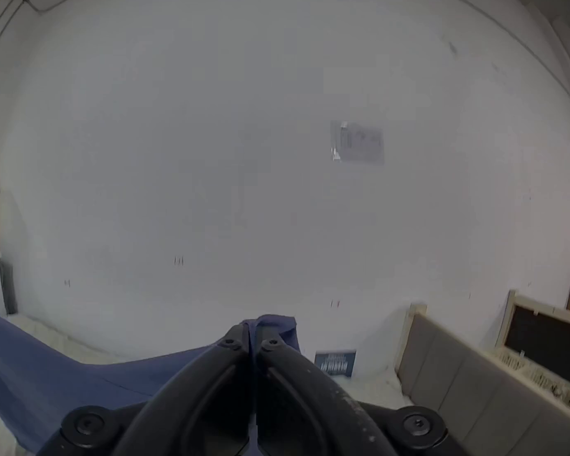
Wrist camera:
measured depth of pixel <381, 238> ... 87.6 centimetres
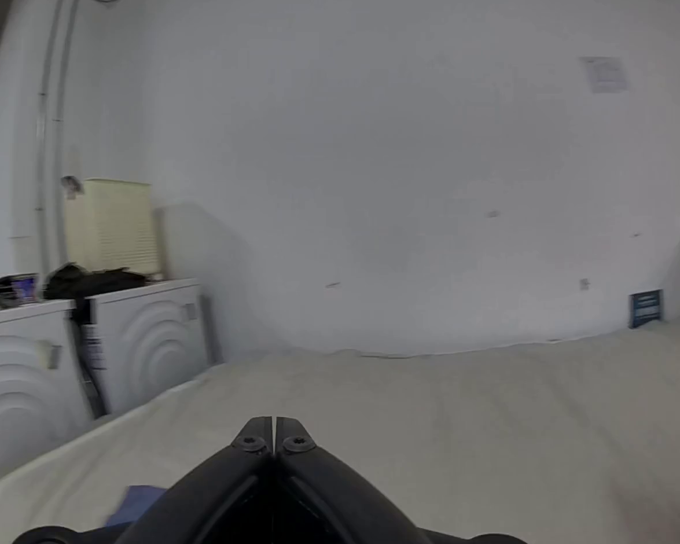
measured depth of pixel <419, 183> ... 118.9 centimetres
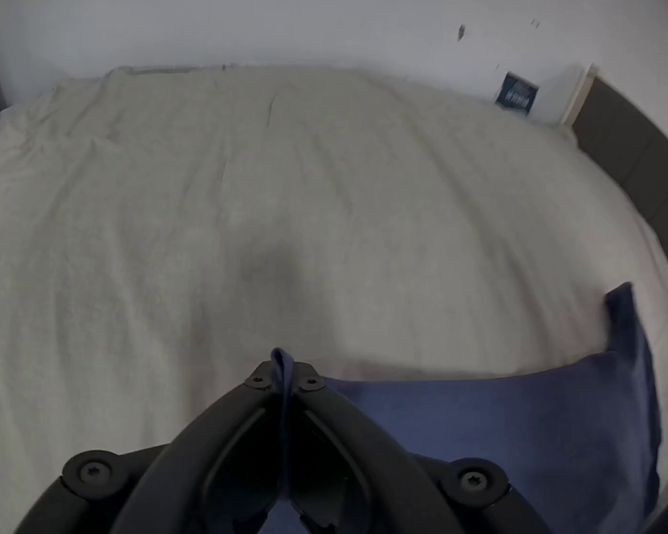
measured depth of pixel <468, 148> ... 39.4 centimetres
